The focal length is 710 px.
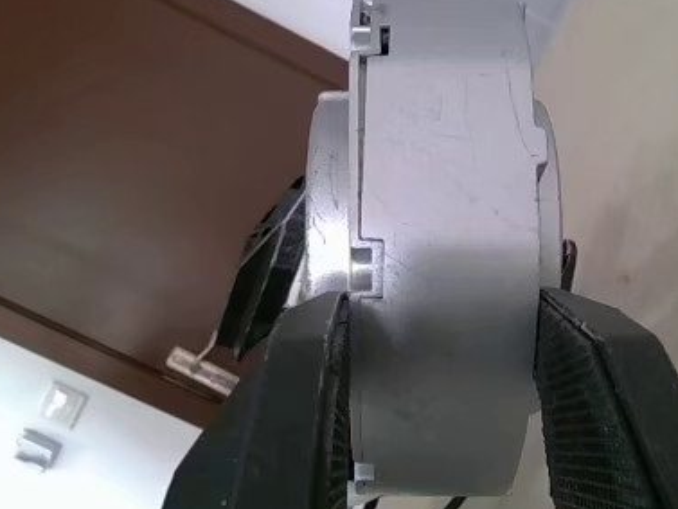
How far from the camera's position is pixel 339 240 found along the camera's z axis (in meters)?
0.103

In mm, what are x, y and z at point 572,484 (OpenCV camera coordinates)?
(27, 27, 81)

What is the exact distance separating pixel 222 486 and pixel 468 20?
0.082 m

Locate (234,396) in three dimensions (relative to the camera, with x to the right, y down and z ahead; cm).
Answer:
(-1.1, 1.4, 7.3)

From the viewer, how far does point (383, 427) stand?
0.343ft

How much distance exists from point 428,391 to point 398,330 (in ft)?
0.035

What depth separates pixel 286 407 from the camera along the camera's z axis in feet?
0.231

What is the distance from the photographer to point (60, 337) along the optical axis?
52.23 inches

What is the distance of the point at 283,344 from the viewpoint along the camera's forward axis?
0.257ft

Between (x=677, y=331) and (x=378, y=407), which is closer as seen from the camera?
(x=378, y=407)

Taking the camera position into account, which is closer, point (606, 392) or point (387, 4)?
point (606, 392)

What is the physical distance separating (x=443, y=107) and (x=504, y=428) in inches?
1.89

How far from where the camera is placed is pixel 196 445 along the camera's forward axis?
69 millimetres

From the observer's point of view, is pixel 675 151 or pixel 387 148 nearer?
pixel 387 148

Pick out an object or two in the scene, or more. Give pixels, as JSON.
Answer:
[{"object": "brown door", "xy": [6, 159]}]

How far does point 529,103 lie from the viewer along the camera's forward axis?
4.08 inches

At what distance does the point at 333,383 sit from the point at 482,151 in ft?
0.142

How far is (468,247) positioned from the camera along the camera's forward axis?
96mm
